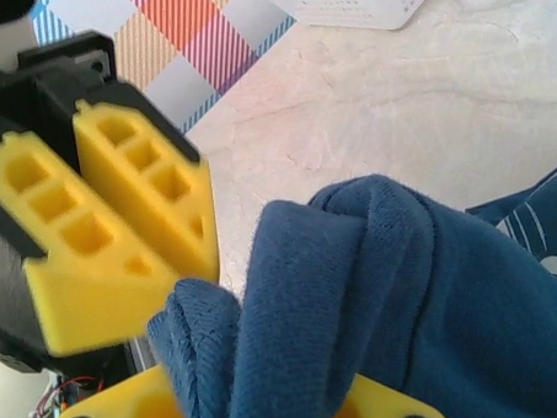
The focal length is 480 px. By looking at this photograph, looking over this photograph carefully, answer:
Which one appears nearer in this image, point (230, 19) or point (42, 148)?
point (42, 148)

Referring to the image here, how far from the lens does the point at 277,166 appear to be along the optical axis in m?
0.528

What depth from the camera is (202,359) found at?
69mm

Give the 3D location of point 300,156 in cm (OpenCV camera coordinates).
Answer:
(2.3, -5.6, 51.4)

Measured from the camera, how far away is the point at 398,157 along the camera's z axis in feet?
1.415

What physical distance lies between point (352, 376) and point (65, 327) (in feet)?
0.250

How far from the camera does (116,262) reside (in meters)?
0.114

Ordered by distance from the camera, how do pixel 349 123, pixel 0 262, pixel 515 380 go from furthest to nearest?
pixel 349 123 > pixel 515 380 > pixel 0 262

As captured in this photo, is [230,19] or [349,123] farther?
[230,19]

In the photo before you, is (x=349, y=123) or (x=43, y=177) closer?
(x=43, y=177)

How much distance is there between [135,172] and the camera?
0.434 ft

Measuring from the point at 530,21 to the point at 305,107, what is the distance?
235 mm

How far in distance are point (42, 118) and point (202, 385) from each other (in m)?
0.116

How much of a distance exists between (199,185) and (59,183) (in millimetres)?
39

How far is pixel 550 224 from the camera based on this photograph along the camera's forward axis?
0.284m

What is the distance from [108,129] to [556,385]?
15.0 centimetres

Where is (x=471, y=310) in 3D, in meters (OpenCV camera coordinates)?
(0.048, 0.025, 0.126)

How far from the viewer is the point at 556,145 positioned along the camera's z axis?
1.148ft

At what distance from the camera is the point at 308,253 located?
7.5 cm

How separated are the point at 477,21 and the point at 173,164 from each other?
0.431 metres

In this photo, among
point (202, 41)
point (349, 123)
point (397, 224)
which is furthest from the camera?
point (202, 41)

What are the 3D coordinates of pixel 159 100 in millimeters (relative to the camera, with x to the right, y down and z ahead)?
(-184, -168, 725)

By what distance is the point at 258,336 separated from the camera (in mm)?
66
